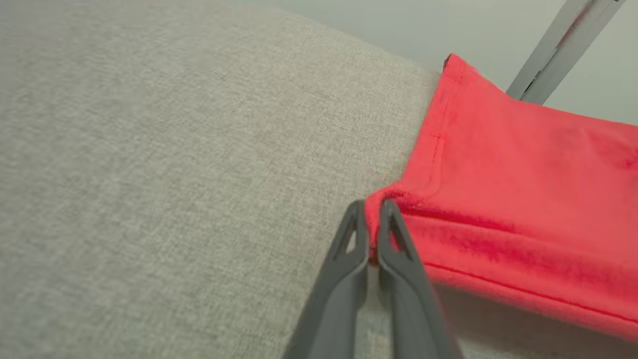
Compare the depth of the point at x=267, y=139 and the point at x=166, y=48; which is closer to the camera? the point at x=267, y=139
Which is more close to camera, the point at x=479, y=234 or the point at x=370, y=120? the point at x=479, y=234
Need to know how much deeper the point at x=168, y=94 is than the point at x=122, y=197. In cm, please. 5.0 centimeters
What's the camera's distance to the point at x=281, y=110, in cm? 19.8 centimeters
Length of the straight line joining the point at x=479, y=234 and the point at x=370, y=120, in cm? 10.4 centimeters
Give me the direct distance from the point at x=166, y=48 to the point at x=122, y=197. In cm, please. 12.5 centimeters
